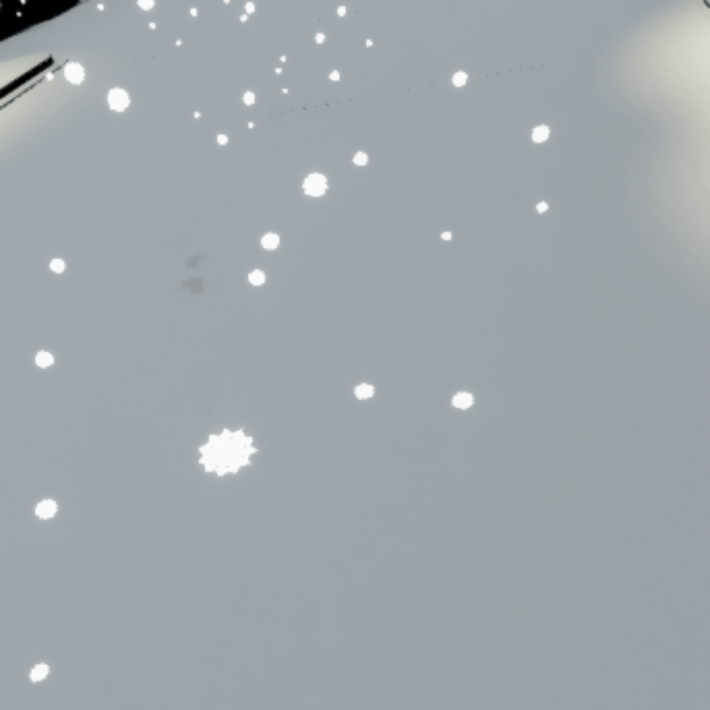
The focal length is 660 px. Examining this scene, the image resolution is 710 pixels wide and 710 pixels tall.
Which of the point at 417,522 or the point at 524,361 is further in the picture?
the point at 524,361

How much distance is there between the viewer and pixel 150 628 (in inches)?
146

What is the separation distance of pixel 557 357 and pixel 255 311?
2.80 meters

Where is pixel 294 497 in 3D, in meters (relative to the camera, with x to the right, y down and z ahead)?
(-0.41, 0.97, 4.35)

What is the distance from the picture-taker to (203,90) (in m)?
13.3

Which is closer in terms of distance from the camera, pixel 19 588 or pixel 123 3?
pixel 19 588

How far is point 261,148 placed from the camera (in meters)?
9.96

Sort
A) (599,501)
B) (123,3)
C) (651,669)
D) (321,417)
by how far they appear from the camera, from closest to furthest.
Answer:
(651,669) < (599,501) < (321,417) < (123,3)

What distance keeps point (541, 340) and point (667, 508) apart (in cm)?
173

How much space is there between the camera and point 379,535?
13.1 ft

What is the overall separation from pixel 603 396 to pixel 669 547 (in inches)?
49.0

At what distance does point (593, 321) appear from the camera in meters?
5.27

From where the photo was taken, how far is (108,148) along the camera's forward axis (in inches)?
458

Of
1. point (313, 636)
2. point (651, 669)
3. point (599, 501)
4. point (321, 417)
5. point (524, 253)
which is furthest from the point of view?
point (524, 253)

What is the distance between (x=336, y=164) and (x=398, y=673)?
272 inches

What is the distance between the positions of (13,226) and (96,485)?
6383mm

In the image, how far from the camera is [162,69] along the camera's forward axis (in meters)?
15.6

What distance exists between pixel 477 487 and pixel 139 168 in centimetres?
835

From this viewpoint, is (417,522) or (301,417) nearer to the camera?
(417,522)

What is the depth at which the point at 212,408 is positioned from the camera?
5266mm

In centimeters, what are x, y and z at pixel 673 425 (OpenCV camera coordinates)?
(196, 46, 428)

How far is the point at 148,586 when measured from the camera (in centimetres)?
394

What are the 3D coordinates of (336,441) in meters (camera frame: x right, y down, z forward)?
(-0.15, 0.64, 4.71)
